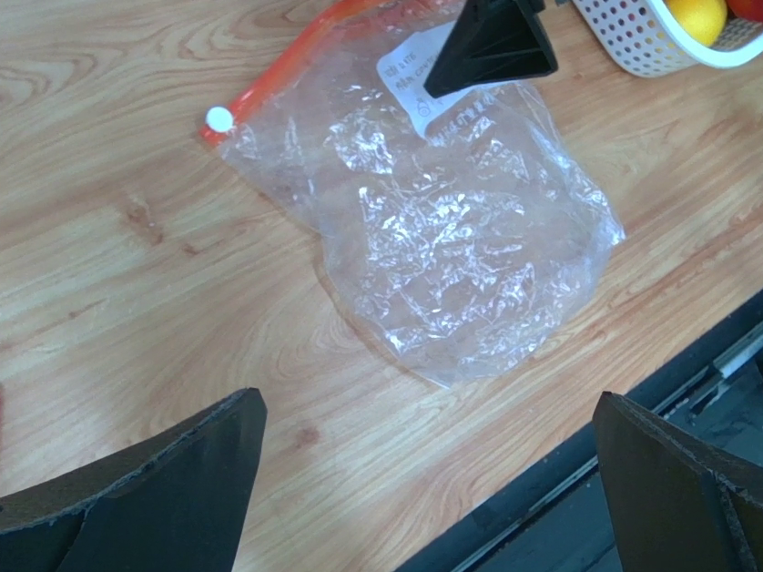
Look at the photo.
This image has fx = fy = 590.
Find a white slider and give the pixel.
<217, 120>
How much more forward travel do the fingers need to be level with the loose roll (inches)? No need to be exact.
not found
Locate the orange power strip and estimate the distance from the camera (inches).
no orange power strip in this image
